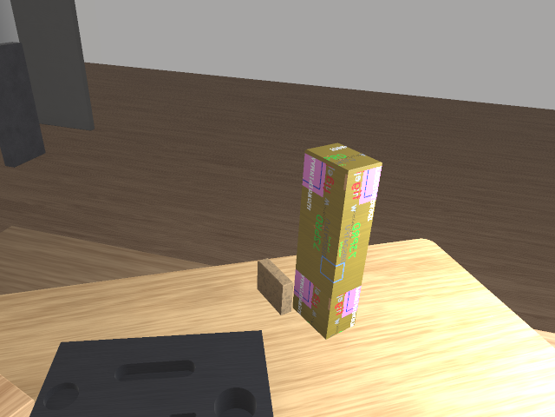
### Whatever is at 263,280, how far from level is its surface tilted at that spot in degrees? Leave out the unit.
90

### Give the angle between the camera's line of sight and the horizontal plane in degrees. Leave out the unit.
28

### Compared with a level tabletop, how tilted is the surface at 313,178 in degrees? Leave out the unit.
90

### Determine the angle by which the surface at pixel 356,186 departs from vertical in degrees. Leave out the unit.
0

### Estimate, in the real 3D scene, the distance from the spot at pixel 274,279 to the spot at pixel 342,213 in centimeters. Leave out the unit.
12.7

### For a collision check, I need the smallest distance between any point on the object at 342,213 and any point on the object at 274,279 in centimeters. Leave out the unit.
0.5

